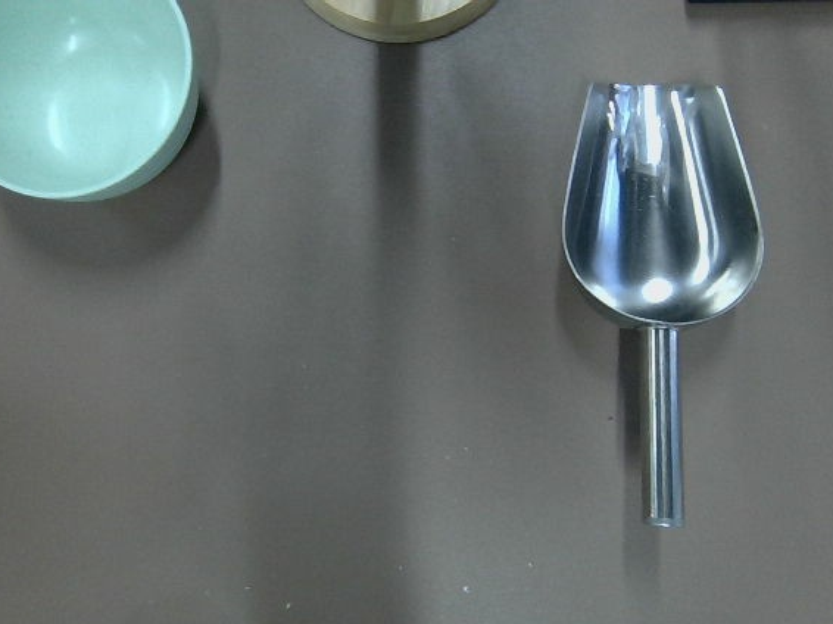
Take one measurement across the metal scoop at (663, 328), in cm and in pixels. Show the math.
Real size ~ 23.1 cm
Endpoints: (663, 86), (663, 526)
Size in pixels = 526 - 86 = 440 px
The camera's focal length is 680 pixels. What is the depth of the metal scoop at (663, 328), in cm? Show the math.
Distance = focal length * real size / size in pixels = 680 * 23.1 / 440 = 35.7 cm
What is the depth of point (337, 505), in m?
0.375
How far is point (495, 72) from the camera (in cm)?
38.8
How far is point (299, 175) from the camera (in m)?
0.391
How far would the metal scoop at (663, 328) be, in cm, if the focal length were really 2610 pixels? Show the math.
Distance = focal length * real size / size in pixels = 2610 * 23.1 / 440 = 137.0 cm
